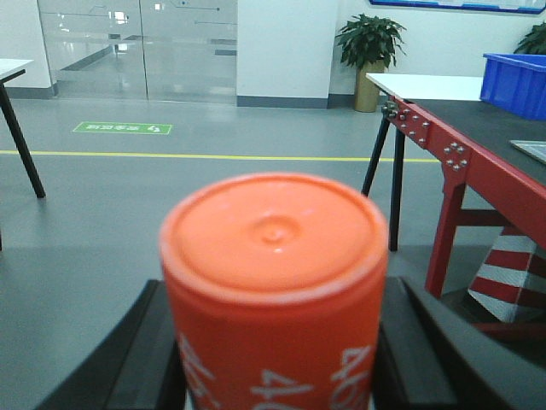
lens-to-red-white striped cone at (504, 282) distance	1.4 m.
the orange capacitor at (273, 273)-the blue bin at (513, 77) closer to camera	The orange capacitor.
range to the surface at (124, 279)	1.8 m.
